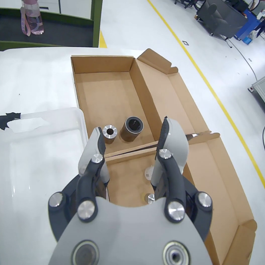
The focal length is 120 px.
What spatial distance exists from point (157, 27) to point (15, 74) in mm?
2390

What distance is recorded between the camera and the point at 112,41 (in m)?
1.460

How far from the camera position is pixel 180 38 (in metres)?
1.980

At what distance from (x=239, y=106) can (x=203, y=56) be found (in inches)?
41.87

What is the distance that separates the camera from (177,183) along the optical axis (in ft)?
0.232

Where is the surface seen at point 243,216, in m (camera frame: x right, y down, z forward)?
(0.386, 0.293, 0.376)

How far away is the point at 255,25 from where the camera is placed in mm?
2334

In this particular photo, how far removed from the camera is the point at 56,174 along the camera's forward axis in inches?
11.72

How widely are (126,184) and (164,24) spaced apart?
280.2cm

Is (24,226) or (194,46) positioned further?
(194,46)

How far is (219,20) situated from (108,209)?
3.648 metres

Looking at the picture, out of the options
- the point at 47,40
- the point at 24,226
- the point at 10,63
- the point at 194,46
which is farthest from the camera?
the point at 194,46

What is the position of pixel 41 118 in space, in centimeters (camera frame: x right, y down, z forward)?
(-19.5, -3.0, 25.5)

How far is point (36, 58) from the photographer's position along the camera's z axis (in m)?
0.390

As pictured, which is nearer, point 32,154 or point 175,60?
point 32,154

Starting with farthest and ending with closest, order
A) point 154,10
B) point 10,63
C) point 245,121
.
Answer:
point 154,10, point 245,121, point 10,63

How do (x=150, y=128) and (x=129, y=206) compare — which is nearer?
(x=129, y=206)

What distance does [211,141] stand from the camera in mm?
455

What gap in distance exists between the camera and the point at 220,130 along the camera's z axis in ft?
4.560

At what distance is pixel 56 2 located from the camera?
1174mm

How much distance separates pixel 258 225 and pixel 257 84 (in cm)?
208.6

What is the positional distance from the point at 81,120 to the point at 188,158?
295 millimetres

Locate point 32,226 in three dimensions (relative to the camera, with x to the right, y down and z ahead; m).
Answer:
(-0.217, 0.204, 0.251)
